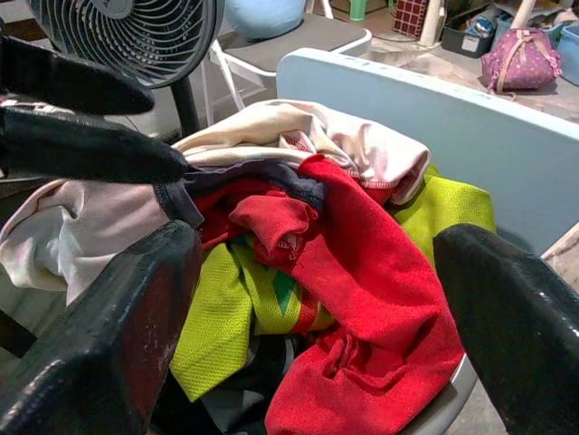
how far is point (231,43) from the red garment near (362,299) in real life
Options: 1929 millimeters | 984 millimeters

984 millimeters

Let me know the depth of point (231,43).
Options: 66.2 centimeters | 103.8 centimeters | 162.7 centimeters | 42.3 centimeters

103.8 centimeters

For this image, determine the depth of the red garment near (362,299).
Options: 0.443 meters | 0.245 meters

0.245 meters

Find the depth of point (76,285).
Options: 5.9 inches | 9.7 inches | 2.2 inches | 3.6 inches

9.7 inches

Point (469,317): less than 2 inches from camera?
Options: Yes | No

No

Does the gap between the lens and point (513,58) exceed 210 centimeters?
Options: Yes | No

No

